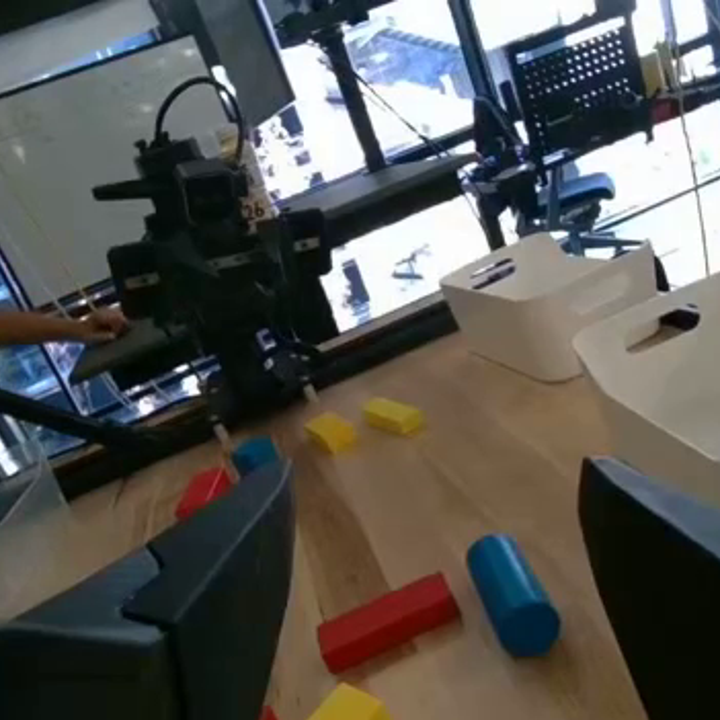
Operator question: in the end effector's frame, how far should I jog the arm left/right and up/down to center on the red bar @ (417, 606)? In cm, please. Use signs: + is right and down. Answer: (0.7, 18.7)
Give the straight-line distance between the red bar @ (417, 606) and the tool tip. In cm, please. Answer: 26.9
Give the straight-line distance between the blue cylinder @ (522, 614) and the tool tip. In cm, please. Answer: 23.0
